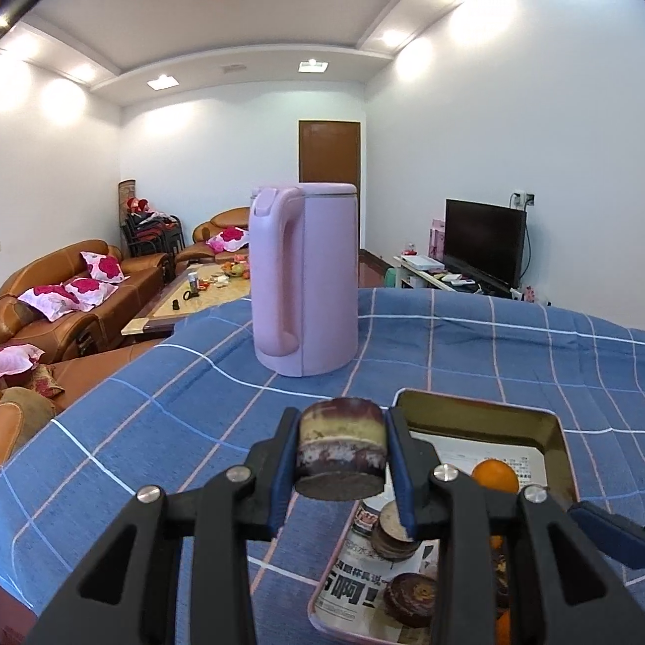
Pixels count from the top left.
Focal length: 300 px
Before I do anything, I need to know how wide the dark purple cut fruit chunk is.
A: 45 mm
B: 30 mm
B
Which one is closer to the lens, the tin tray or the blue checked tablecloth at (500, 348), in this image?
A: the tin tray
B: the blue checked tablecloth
A
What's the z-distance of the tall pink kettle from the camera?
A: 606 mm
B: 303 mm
B
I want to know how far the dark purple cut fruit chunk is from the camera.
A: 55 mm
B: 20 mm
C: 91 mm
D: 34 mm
C
